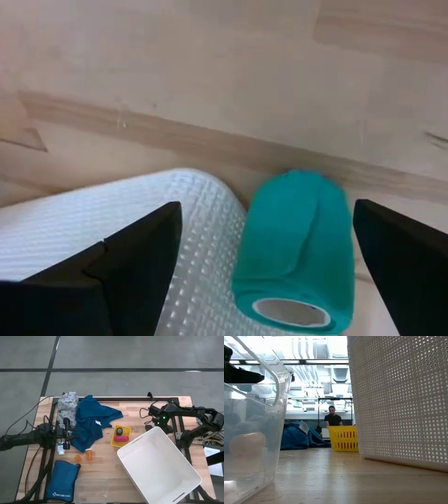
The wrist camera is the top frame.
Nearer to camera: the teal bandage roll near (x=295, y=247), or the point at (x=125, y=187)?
Looks like the teal bandage roll near (x=295, y=247).
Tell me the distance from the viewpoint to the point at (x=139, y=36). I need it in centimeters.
10.9 cm from the camera.
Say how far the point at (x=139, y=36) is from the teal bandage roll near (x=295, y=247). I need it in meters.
Roughly 0.095 m.
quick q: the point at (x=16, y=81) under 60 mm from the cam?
no
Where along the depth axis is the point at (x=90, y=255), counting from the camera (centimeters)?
I'd estimate 6.8 cm.
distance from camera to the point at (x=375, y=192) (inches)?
Estimated at 5.1 in.
